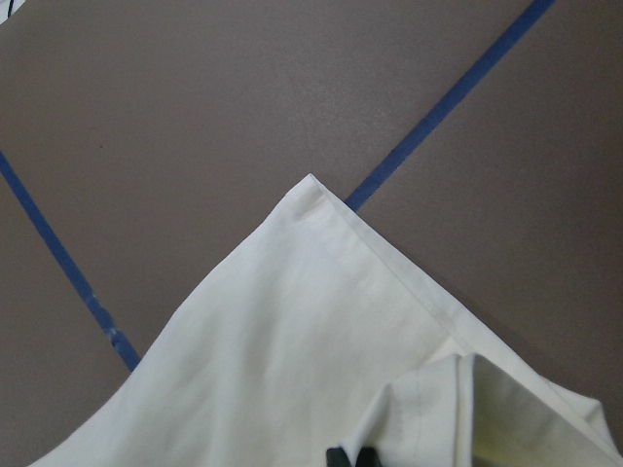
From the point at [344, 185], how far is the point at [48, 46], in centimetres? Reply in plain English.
Straight-line distance, the point at [344, 185] to the point at [48, 46]: 32.2 cm.
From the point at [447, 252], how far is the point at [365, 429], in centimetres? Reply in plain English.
Straight-line distance, the point at [447, 252] to the point at [365, 429]: 11.7 cm.
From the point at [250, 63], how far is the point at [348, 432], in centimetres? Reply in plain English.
Straight-line distance, the point at [250, 63] to the point at [348, 432]: 25.2 cm.
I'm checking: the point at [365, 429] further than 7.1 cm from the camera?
yes
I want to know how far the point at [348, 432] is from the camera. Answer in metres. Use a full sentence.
The range from the camera to the point at [348, 432] is 0.229 m.
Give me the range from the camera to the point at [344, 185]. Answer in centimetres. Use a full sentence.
The estimated depth of the point at [344, 185] from the camera is 27.4 cm.
